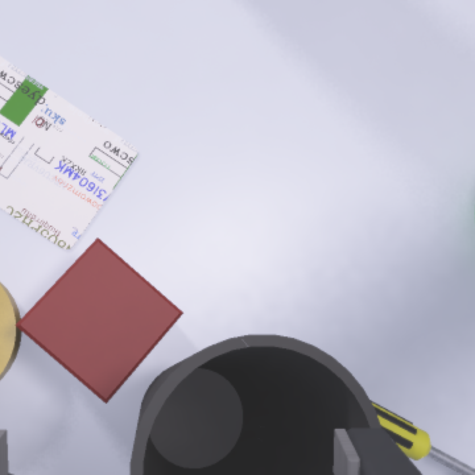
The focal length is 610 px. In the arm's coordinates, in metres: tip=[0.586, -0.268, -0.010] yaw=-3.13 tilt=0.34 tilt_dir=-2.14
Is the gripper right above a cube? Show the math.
Cube: pixel (100, 319)
Spot straight below the gripper: (148, 418)
Offset right in the picture ≈ -0.016 m
Offset up in the picture ≈ 0.032 m
Picture right, in the arm's axes = (cos(yaw), sin(yaw)) = (cos(-3.13), sin(-3.13)) = (-1.000, -0.012)
Picture up, in the arm's axes = (-sin(yaw), cos(yaw)) = (0.012, -1.000)
Move = offset right × picture right + offset up × picture up = -0.016 × (-1.000, -0.012) + 0.032 × (0.012, -1.000) = (0.016, -0.032) m
Goal = tip + move = (0.586, -0.268) + (0.016, -0.032) = (0.602, -0.300) m
Length of the move = √(0.016² + (-0.032)²) = 0.036 m
Lined up (within 0.02 m)? 0.036 ≥ 0.02, so no
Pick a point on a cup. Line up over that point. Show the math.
Cup: pixel (248, 411)
Spot straight below the gripper: (148, 418)
Offset right in the picture ≈ 0.045 m
Offset up in the picture ≈ -0.004 m
Picture right, in the arm's axes = (cos(yaw), sin(yaw)) = (cos(-3.13), sin(-3.13)) = (-1.000, -0.012)
Picture up, in the arm's axes = (-sin(yaw), cos(yaw)) = (0.012, -1.000)
Move = offset right × picture right + offset up × picture up = 0.045 × (-1.000, -0.012) + (-0.004) × (0.012, -1.000) = (-0.045, 0.003) m
Goal = tip + move = (0.586, -0.268) + (-0.045, 0.003) = (0.541, -0.265) m
Length of the move = √((-0.045)² + 0.003²) = 0.045 m
Lined up to begin with (within 0.02 m)? 0.045 ≥ 0.02, so no
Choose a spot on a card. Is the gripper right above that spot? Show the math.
Card: pixel (16, 144)
Spot straight below the gripper: (148, 418)
Offset right in the picture ≈ -0.052 m
Offset up in the picture ≈ 0.106 m
Picture right, in the arm's axes = (cos(yaw), sin(yaw)) = (cos(-3.13), sin(-3.13)) = (-1.000, -0.012)
Picture up, in the arm's axes = (-sin(yaw), cos(yaw)) = (0.012, -1.000)
Move = offset right × picture right + offset up × picture up = -0.052 × (-1.000, -0.012) + 0.106 × (0.012, -1.000) = (0.053, -0.105) m
Goal = tip + move = (0.586, -0.268) + (0.053, -0.105) = (0.639, -0.373) m
Length of the move = √(0.053² + (-0.105)²) = 0.118 m
Lined up (within 0.02 m)? 0.118 ≥ 0.02, so no
